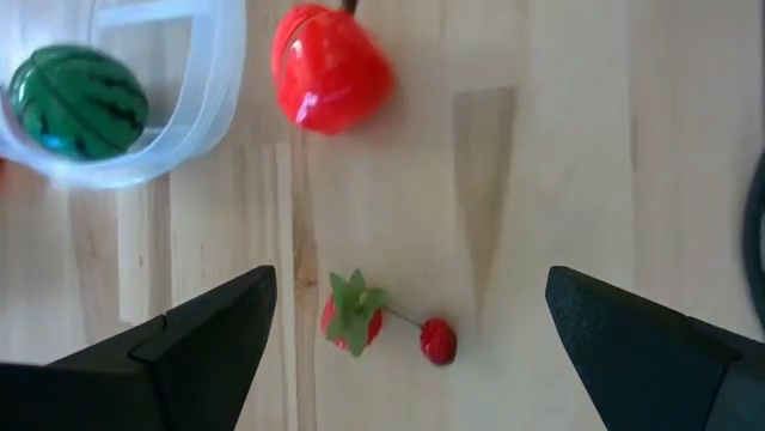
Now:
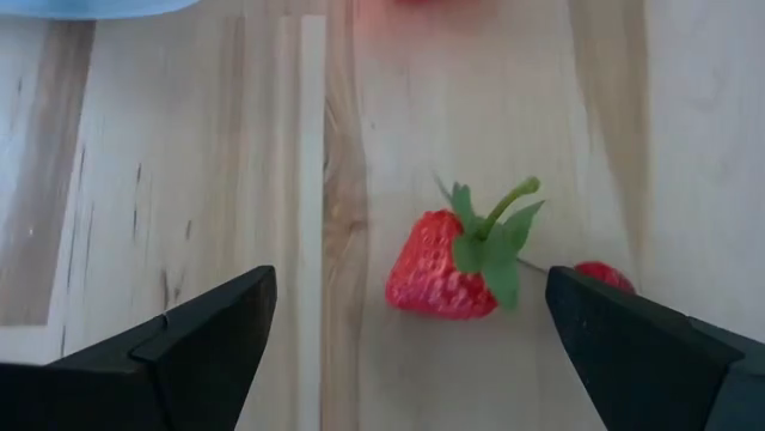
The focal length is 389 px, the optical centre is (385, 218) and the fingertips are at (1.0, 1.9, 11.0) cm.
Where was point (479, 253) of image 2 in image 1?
[348, 323]
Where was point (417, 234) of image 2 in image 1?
[329, 301]
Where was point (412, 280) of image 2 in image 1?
[326, 333]
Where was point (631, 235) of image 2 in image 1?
[476, 296]
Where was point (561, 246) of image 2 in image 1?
[430, 300]
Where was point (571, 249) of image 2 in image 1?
[436, 302]
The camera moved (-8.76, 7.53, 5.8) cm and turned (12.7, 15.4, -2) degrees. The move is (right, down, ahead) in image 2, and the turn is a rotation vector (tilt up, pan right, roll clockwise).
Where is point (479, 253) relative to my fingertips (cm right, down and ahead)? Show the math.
Match in image 1: (348, 323)
Lens distortion: small
Without the rotation = (348, 323) rotated by (-12.7, -15.4, 2) degrees = (221, 432)
Parallax in x = 221 − 479 = -258 px
Pixels from centre = 221 − 385 = -164 px
Depth = (focal length × move right − pixels from centre × move ahead) ÷ parallax = (389 × (-8.76) − (-164) × 5.8) ÷ (-258) = (-3407.64 − (-951.2)) ÷ (-258) = -2456.44 ÷ (-258) = 9.5 cm
Right of the camera = (x − centre x) × depth ÷ focal length = (479 − 385) × 9.5 ÷ 389 = 2.3 cm
Down from the camera = (y − centre y) × depth ÷ focal length = (253 − 218) × 9.5 ÷ 389 = 0.9 cm
From the fingertips = (right, down, depth) − fingertips = (2.3, 0.9, 9.5) − (1.0, 1.9, 11.0) = (1.3, -1.0, -1.5) cm
Between the fingers? maybe
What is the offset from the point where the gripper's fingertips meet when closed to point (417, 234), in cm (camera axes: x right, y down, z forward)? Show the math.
Match in image 1: (329, 301)
Lens distortion: small
Without the rotation = (329, 301) rotated by (-12.7, -15.4, 2) degrees = (200, 405)
Parallax in x = 200 − 417 = -217 px
Pixels from centre = 200 − 385 = -185 px
Depth = (focal length × move right − pixels from centre × move ahead) ÷ parallax = (389 × (-8.76) − (-185) × 5.8) ÷ (-217) = (-3407.64 − (-1073)) ÷ (-217) = -2334.64 ÷ (-217) = 10.8 cm
Right of the camera = (x − centre x) × depth ÷ focal length = (417 − 385) × 10.8 ÷ 389 = 0.9 cm
Down from the camera = (y − centre y) × depth ÷ focal length = (234 − 218) × 10.8 ÷ 389 = 0.4 cm
From the fingertips = (right, down, depth) − fingertips = (0.9, 0.4, 10.8) − (1.0, 1.9, 11.0) = (-0.1, -1.5, -0.2) cm
Between the fingers? maybe
